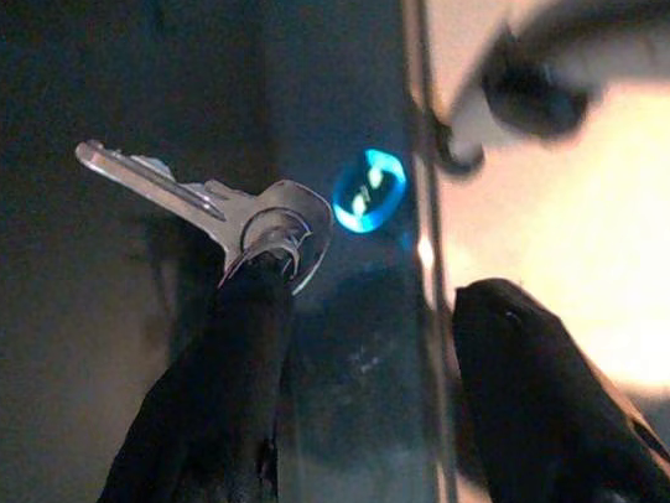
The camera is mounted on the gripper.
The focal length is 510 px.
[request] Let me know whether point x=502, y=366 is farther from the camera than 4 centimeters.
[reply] yes
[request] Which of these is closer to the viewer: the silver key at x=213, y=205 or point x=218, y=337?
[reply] point x=218, y=337
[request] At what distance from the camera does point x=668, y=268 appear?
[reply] 85.4 centimeters
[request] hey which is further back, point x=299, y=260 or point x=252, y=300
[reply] point x=299, y=260
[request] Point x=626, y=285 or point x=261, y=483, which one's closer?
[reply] point x=261, y=483
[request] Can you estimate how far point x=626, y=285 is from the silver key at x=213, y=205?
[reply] 89.1 centimeters
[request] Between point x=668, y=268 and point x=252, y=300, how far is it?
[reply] 96.2 centimeters
